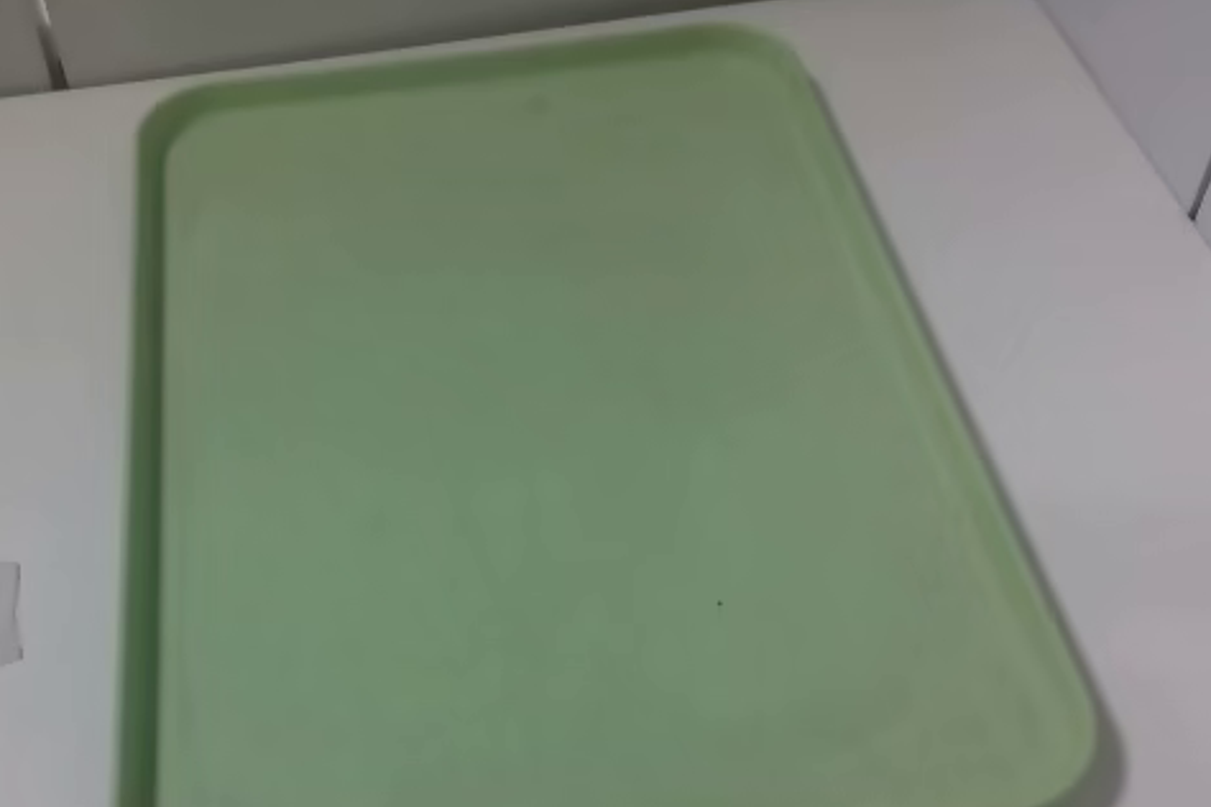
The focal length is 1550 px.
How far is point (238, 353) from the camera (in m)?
0.54
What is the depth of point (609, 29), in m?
0.65
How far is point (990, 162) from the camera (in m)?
0.59
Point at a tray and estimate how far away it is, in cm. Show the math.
Position in the image: (573, 537)
Endpoints: (131, 510), (958, 414)
Size in the image = sqrt((958 - 131)^2 + (510 - 414)^2) = 833 px
Real size: about 26.7 cm
Distance from the camera = focal length * real size / size in the image = 1550 * 26.7 / 833 = 49.7 cm
